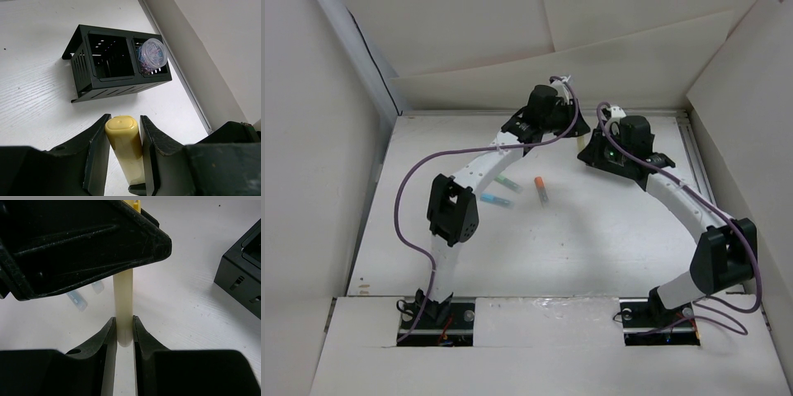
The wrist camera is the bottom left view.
the light blue marker at x=77, y=299 along-axis distance ahead of gripper:
18.6 centimetres.
hand lateral shift for the light blue marker at x=77, y=299:
Left: 13.2 centimetres.
measured depth of the box at x=240, y=277:
19.5 centimetres.
